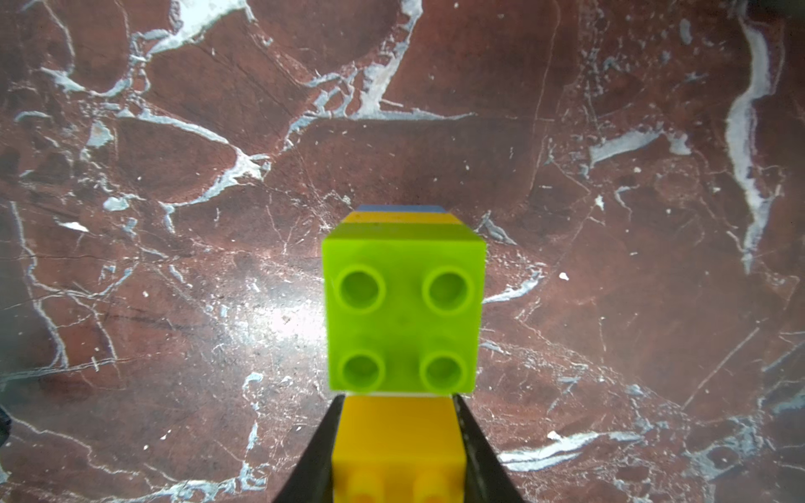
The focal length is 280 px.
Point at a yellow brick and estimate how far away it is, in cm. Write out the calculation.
Pixel: (398, 451)
Edge pixels: (333, 449), (463, 449)
Apparent size = 463 - 333 = 130 px
Real size ≈ 3.1 cm
Depth = focal length · real size / apparent size = 280 · 3.1 / 130 = 6.7 cm
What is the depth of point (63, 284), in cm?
15.9
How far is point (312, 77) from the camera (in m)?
0.134
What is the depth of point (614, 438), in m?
0.181
